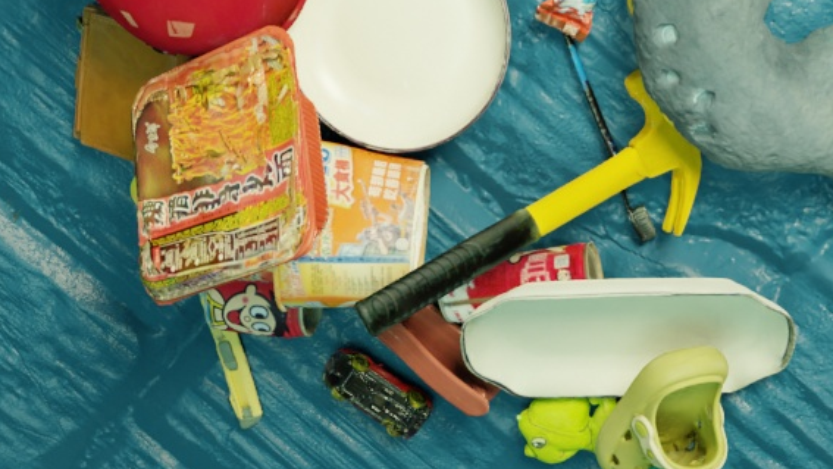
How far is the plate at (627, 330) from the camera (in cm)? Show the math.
Opposite edges: (461, 341), (796, 330)
True size across the view ≈ 27.4 cm
Apparent size = sqrt((796 - 461)^2 + (341 - 330)^2) = 335 px
Focal length ≈ 1350 px
Distance from the camera = focal length * true size / apparent size = 1350 * 27.4 / 335 = 110.4 cm
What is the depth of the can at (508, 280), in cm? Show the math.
Opposite edges: (437, 305), (598, 253)
True size across the view ≈ 14.3 cm
Apparent size = sqrt((598 - 437)^2 + (305 - 253)^2) = 169 px
Distance from the camera = focal length * true size / apparent size = 1350 * 14.3 / 169 = 114.2 cm
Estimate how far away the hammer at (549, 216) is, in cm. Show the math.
Opposite edges: (371, 334), (652, 98)
True size across the view ≈ 28.6 cm
Apparent size = sqrt((652 - 371)^2 + (334 - 98)^2) = 367 px
Distance from the camera = focal length * true size / apparent size = 1350 * 28.6 / 367 = 105.2 cm
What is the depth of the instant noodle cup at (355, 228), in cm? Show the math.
Opposite edges: (340, 143), (340, 307)
True size across the view ≈ 13.5 cm
Apparent size = 307 - 143 = 164 px
Distance from the camera = focal length * true size / apparent size = 1350 * 13.5 / 164 = 111.1 cm
